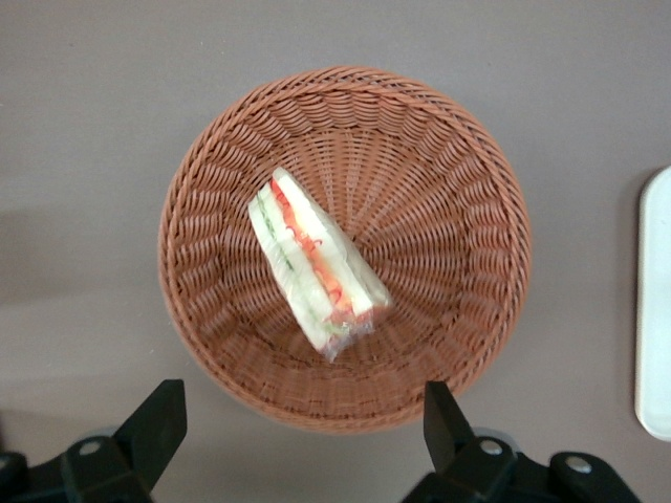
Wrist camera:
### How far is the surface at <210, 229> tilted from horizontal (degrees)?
About 60°.

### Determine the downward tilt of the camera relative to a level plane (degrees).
About 80°.

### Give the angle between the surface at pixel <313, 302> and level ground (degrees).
About 41°.

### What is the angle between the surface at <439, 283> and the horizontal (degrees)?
About 5°.

